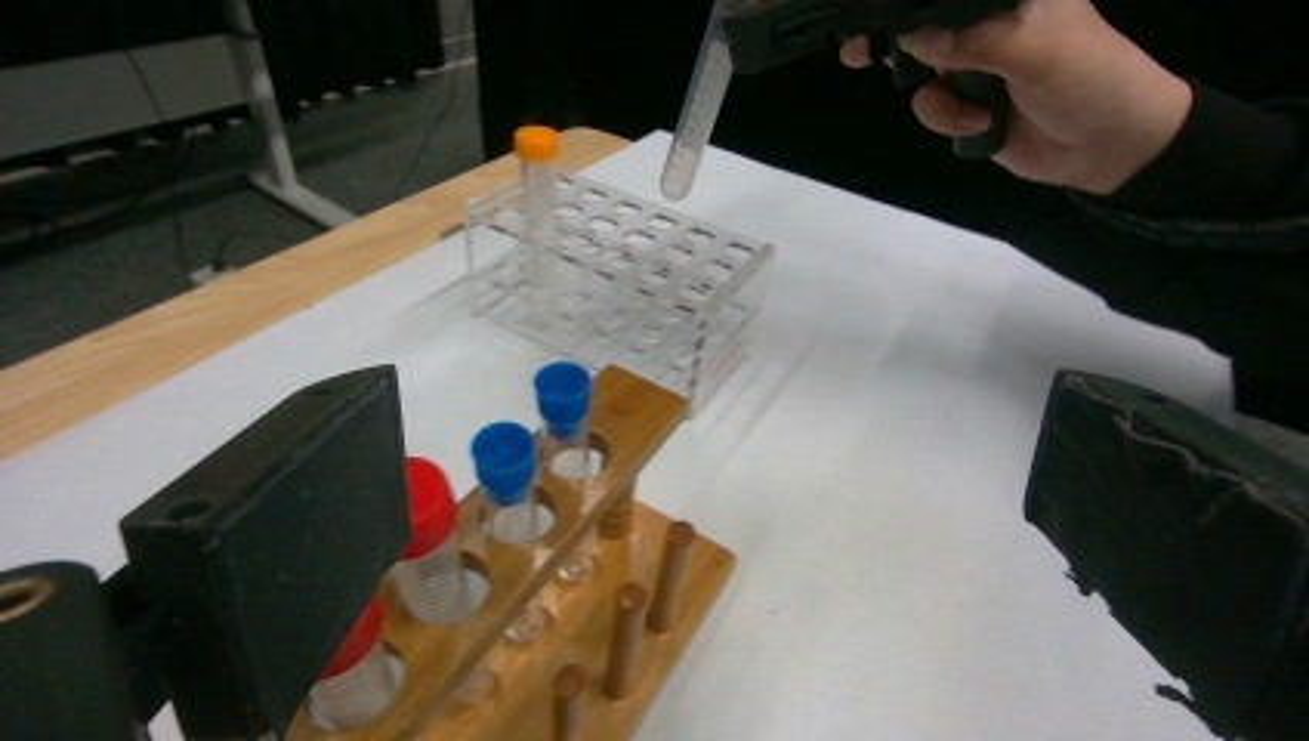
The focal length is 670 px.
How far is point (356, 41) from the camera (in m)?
2.204
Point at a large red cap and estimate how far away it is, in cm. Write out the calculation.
Pixel: (433, 510)
Edges: (428, 549), (434, 463)
Apparent span = sqrt((434 - 428)^2 + (549 - 463)^2) = 86 px
Physical span ≈ 1.8 cm
Depth = focal length * physical span / apparent span = 670 * 1.8 / 86 = 14.0 cm
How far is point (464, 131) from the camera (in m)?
2.179
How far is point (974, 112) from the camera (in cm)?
31.0
